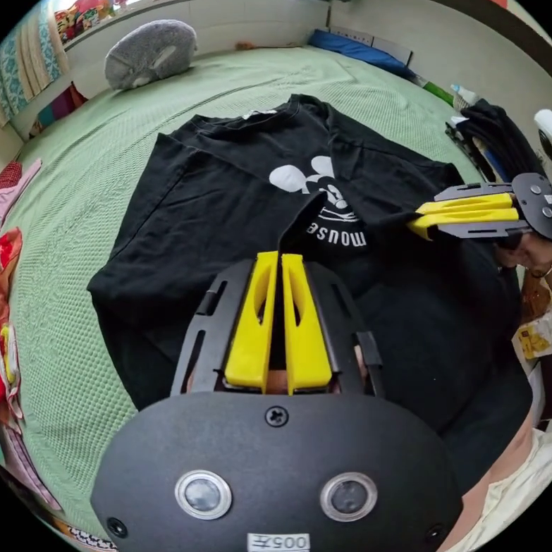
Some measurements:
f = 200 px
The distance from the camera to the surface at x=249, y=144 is 23.8 cm.
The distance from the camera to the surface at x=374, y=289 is 18.6 cm.
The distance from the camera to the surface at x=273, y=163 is 22.9 cm.
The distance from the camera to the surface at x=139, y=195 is 19.8 cm.
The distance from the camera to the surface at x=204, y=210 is 19.7 cm.
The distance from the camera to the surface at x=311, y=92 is 32.8 cm.
